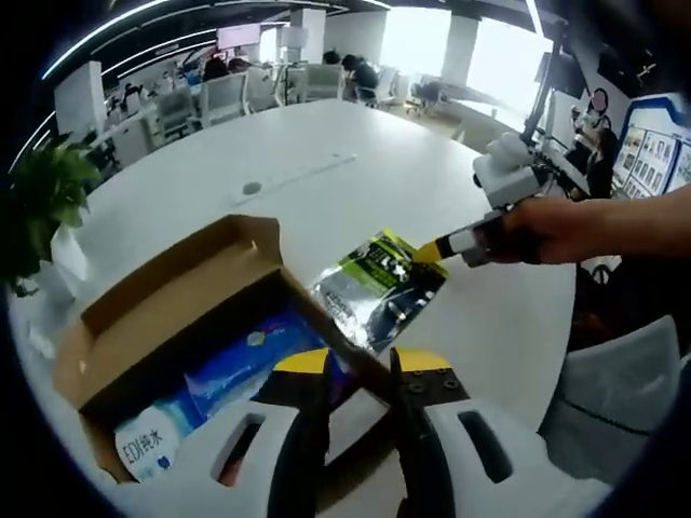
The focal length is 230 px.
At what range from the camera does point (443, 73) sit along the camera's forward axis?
3.387 meters

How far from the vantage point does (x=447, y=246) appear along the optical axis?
243 millimetres

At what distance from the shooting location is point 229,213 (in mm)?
343

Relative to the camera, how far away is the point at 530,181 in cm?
16.6

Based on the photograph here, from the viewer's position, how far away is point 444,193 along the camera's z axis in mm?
437

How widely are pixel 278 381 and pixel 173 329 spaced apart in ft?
0.385

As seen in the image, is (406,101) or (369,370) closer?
(369,370)

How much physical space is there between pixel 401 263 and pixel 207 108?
6.694 feet

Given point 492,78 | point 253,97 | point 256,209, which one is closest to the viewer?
point 256,209

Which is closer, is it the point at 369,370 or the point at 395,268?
the point at 369,370

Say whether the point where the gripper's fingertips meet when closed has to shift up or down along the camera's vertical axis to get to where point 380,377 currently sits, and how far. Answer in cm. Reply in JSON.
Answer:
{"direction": "down", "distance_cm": 3.3}

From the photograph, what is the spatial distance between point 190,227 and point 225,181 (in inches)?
5.43

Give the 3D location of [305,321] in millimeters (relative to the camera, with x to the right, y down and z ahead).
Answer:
(-42, 58, 182)

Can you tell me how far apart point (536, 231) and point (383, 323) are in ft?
0.618

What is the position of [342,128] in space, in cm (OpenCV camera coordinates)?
(-3.8, -37.9, 63.9)

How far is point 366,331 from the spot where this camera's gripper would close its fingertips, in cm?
12.0

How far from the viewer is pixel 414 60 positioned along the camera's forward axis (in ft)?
11.377

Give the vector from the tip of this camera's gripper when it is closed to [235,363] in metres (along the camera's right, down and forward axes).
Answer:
(-0.091, 0.038, 0.023)

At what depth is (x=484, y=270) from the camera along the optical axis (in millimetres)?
310

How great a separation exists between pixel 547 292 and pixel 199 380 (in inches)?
19.23

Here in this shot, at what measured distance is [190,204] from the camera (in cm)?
35.2

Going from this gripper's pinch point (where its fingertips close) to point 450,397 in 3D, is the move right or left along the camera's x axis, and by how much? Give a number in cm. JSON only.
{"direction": "right", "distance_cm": 3.6}

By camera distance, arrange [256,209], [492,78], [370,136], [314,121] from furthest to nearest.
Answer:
[492,78]
[314,121]
[370,136]
[256,209]

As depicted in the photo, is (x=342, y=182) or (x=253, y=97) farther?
(x=253, y=97)

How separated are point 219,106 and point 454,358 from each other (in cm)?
223.0

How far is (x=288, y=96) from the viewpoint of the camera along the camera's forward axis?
9.696 feet

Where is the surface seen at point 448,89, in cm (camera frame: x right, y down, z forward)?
(186.9, -325.0, 345.6)
